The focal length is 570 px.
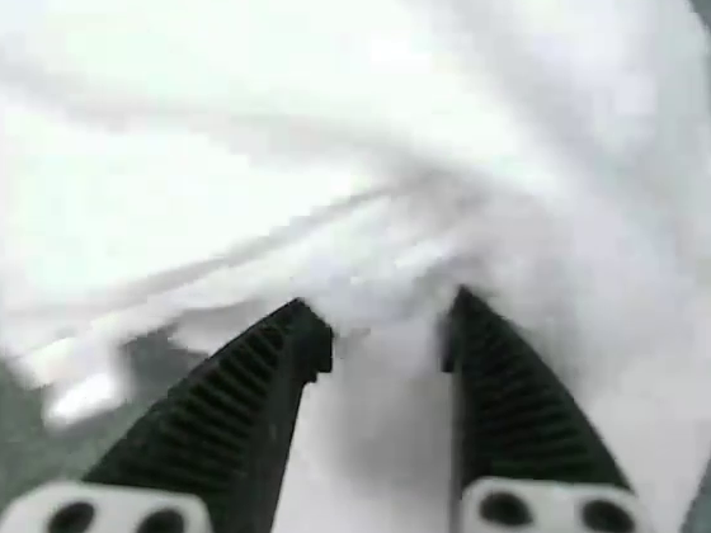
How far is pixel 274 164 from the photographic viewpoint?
13.2 cm

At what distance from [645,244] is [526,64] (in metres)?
0.05

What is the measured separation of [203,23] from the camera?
0.398 feet

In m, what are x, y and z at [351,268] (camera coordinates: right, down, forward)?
(-0.001, 0.000, 0.137)

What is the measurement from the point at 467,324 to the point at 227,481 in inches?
2.36

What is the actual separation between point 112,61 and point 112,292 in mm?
55

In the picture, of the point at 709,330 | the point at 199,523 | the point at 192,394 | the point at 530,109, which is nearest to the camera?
the point at 199,523

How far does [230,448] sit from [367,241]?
0.198 feet

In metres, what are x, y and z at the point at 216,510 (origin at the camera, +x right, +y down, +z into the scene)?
(-0.019, 0.033, 0.080)

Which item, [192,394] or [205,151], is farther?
[205,151]

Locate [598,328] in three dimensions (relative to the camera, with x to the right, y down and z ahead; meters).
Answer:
(0.058, 0.015, 0.140)

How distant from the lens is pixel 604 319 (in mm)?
139

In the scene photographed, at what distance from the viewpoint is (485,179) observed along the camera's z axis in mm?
127

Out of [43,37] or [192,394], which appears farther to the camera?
[43,37]

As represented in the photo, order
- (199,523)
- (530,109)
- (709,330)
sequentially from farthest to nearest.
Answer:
(709,330)
(530,109)
(199,523)

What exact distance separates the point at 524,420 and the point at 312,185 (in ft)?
0.22

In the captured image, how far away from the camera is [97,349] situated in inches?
5.96

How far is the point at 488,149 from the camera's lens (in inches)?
4.90

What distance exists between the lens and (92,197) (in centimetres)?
13.7

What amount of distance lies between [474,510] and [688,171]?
0.10 meters

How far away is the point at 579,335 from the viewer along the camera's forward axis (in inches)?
5.54

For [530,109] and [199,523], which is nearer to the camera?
[199,523]

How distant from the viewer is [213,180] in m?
0.13
